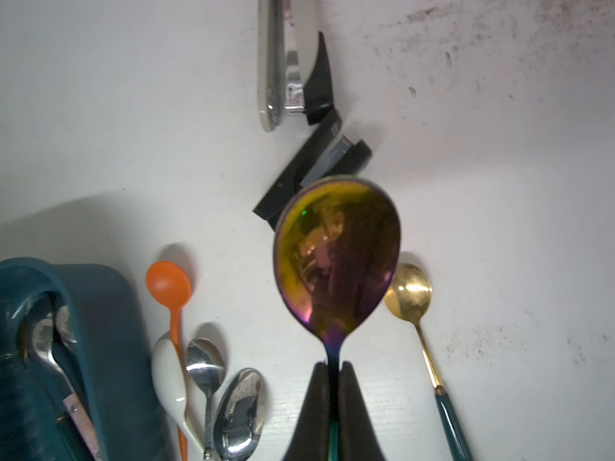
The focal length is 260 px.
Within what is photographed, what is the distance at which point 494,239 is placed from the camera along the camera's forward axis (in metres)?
0.205

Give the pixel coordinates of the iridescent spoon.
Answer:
(337,255)

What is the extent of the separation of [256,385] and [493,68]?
0.329 m

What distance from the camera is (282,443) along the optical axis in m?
0.231

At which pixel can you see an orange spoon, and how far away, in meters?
(169, 284), 0.239 meters

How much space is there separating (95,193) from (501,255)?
378mm

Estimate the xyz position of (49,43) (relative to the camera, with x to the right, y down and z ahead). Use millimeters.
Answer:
(-264, -179, 286)

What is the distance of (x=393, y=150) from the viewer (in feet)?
0.726

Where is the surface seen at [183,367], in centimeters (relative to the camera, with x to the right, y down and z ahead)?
(-11.2, 11.7, 24.5)

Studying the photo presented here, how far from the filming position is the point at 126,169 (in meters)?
0.265

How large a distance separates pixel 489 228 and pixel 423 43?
160 mm

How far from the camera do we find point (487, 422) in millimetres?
201

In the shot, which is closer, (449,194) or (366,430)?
(366,430)

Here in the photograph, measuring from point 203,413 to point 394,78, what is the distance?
1.077 feet

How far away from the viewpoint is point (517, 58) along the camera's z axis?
206 mm

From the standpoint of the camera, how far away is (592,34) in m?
0.197

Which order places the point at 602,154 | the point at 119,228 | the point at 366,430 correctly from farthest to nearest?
the point at 119,228
the point at 602,154
the point at 366,430

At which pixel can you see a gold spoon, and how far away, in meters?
[408, 296], 0.209 meters

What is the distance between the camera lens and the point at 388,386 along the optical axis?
8.51 inches
